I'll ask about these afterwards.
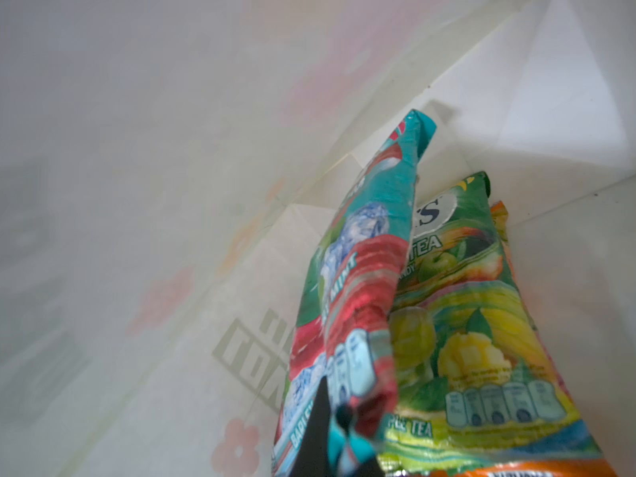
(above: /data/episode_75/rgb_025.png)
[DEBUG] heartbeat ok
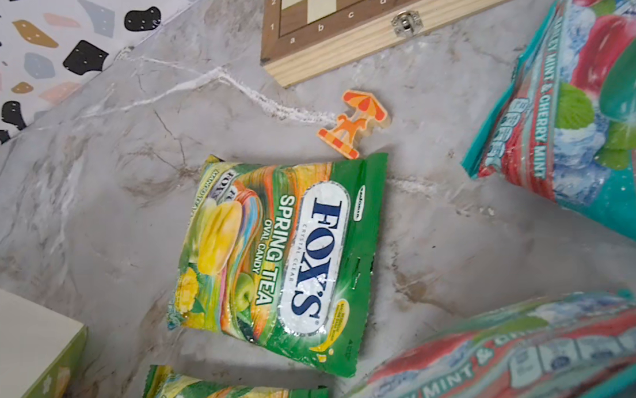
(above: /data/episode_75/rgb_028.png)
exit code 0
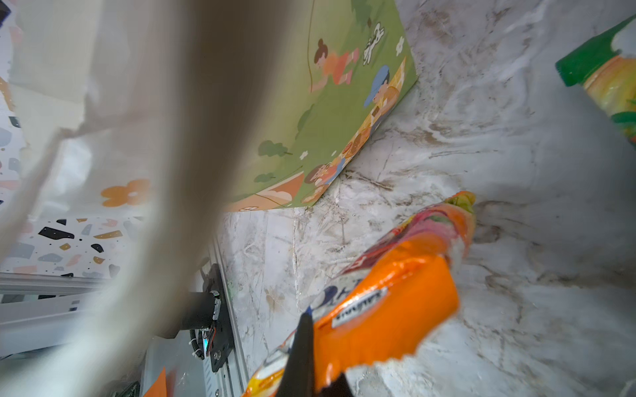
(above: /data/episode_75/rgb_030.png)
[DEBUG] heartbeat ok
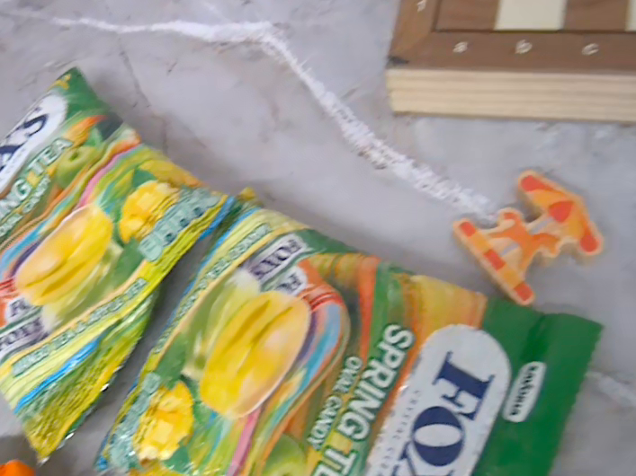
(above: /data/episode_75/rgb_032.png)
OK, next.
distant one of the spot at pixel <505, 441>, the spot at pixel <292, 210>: The spot at pixel <292, 210>.
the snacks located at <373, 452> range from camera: 8.2 in.
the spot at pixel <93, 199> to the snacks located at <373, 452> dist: 6.5 in.
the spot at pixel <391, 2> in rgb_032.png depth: 13.5 in.
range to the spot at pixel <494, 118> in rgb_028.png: 8.4 in.
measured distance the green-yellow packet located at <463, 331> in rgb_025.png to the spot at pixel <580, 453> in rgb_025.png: 2.0 in.
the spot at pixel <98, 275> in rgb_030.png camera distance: 24.7 in.
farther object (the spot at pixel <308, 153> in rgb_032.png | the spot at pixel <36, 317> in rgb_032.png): The spot at pixel <308, 153> in rgb_032.png.
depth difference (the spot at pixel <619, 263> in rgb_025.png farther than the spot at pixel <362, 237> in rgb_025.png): 1.8 in.
